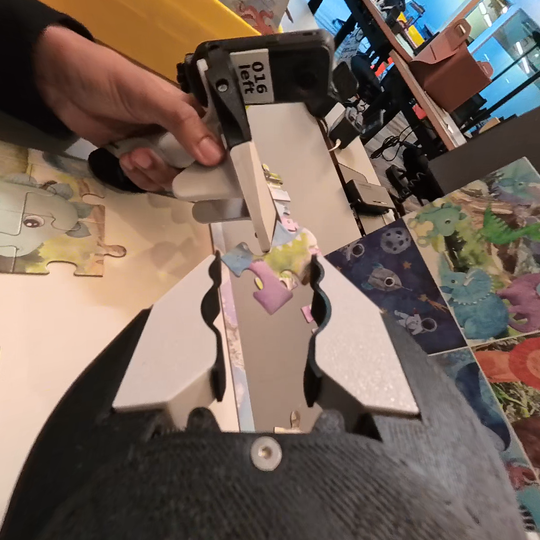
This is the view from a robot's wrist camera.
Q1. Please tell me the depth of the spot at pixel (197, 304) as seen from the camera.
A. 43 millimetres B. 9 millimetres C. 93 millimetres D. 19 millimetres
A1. C.

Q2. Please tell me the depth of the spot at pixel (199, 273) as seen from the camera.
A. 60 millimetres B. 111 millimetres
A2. B.

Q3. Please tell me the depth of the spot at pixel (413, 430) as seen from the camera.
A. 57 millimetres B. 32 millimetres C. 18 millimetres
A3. A.

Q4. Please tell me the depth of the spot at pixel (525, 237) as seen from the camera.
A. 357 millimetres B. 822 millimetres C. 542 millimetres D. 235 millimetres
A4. D.

